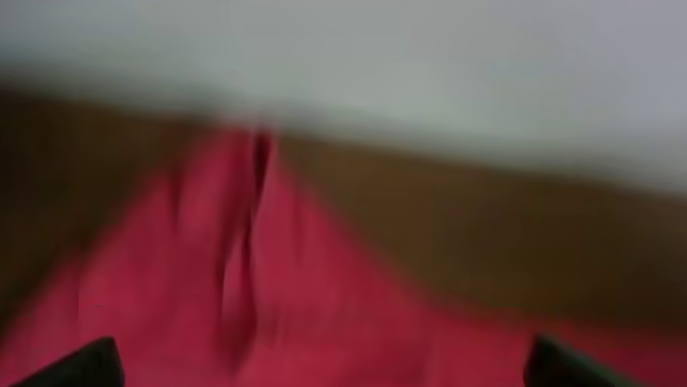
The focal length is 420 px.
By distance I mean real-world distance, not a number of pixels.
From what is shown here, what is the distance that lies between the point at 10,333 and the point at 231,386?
0.345 ft

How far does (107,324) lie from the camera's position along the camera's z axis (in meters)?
0.196

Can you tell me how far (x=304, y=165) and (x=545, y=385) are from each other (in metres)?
0.191

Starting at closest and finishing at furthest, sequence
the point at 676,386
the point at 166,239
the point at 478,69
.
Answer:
the point at 166,239
the point at 478,69
the point at 676,386

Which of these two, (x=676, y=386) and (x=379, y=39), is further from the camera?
(x=676, y=386)

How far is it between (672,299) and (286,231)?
0.902ft

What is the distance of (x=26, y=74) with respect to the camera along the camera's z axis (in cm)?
23.1

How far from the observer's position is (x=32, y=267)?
196 mm

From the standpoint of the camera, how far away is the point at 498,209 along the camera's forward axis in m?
0.286

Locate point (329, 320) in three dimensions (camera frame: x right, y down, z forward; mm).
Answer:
(-8, 69, 226)

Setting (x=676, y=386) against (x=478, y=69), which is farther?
(x=676, y=386)

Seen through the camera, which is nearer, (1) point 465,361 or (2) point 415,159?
(1) point 465,361

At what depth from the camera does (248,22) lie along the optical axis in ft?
0.701

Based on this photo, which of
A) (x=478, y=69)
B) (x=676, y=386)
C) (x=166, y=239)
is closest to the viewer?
(x=166, y=239)

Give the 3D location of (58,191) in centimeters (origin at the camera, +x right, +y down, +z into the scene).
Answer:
(-15.0, -0.1, 21.3)

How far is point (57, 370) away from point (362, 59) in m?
0.206

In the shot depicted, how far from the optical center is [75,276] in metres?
0.200

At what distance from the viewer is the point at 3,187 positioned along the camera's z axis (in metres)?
0.206

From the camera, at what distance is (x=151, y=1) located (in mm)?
201

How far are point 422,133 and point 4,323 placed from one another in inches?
10.18

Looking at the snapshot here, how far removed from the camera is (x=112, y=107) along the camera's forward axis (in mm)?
237

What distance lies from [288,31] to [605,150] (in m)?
0.255

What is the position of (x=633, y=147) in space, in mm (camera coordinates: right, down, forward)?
(216, -34, 320)
